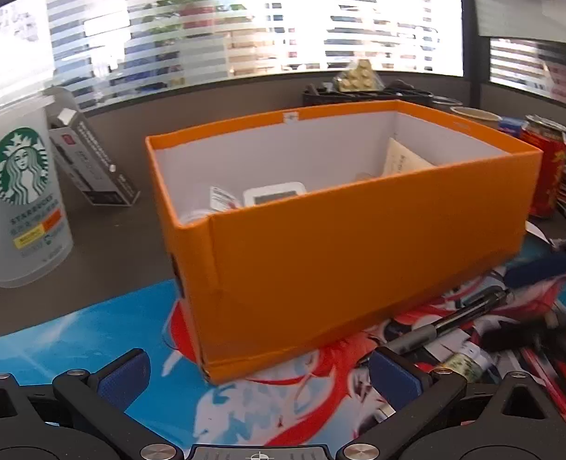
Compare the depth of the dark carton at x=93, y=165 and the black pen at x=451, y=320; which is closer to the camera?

The black pen is nearer.

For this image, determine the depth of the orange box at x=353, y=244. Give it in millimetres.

About 169 millimetres from the camera.

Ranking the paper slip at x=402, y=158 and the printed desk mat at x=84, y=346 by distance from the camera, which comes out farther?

The paper slip, I'd say.

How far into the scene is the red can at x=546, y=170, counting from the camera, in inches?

11.9 inches.

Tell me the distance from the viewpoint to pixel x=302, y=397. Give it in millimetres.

It's 173 millimetres away.

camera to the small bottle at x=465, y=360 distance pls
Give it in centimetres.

Looks like 18.2 centimetres.

